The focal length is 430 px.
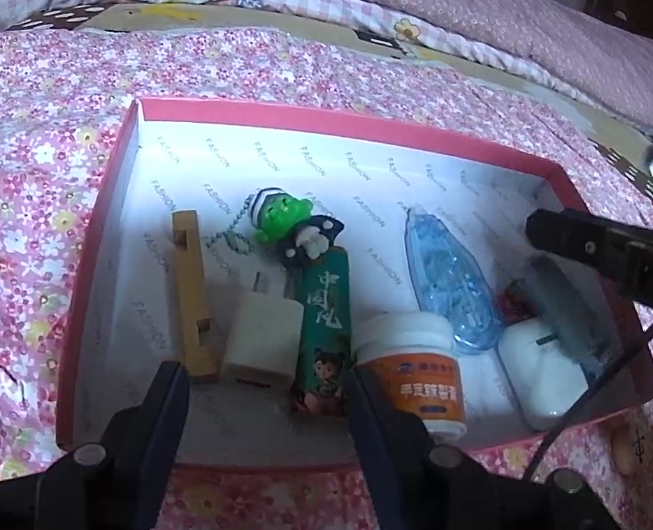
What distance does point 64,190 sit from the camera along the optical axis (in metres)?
0.18

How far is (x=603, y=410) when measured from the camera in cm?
18.7

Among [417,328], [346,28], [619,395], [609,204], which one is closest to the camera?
[417,328]

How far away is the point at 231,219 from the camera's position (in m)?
0.20

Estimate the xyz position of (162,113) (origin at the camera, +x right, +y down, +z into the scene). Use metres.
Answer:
(-0.082, -0.079, 0.199)

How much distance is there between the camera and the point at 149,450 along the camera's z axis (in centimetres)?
7.5

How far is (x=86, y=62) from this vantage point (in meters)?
0.29

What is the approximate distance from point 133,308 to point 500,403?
0.17 metres

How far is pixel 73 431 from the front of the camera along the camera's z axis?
0.11m

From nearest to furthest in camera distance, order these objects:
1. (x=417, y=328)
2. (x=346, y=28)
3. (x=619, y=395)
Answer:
(x=417, y=328), (x=619, y=395), (x=346, y=28)

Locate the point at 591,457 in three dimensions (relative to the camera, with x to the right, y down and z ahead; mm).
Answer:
(145, 99, 179)

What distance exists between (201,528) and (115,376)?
6.4 cm

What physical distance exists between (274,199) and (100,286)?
8.2 centimetres

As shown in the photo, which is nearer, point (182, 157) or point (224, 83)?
point (182, 157)

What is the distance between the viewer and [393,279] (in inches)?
8.01

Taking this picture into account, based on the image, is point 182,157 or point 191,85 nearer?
point 182,157

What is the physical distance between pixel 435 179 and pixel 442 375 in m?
0.16

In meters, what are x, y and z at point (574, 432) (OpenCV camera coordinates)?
(0.133, 0.086, 0.186)

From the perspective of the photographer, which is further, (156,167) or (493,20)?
(493,20)

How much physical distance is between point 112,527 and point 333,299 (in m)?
0.13

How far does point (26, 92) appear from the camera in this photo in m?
0.26

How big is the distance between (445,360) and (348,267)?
0.217 ft

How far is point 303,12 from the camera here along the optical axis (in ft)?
2.01
